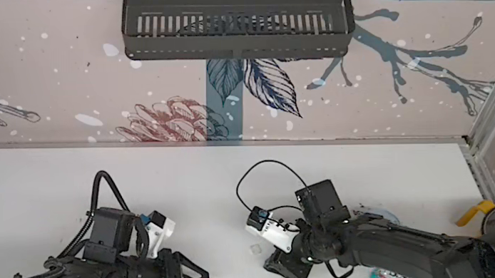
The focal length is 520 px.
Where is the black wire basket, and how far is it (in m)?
(161, 20), 0.960 m
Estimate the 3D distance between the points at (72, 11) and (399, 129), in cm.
79.5
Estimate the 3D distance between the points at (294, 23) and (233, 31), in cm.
12.9
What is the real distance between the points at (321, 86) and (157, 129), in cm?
39.4
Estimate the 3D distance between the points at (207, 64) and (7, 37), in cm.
41.6
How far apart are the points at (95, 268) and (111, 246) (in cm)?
6.1
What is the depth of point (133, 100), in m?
1.189
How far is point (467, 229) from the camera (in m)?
1.032
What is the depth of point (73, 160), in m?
1.227
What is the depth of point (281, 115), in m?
1.230
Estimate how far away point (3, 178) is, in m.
1.198
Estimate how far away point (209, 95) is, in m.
1.187
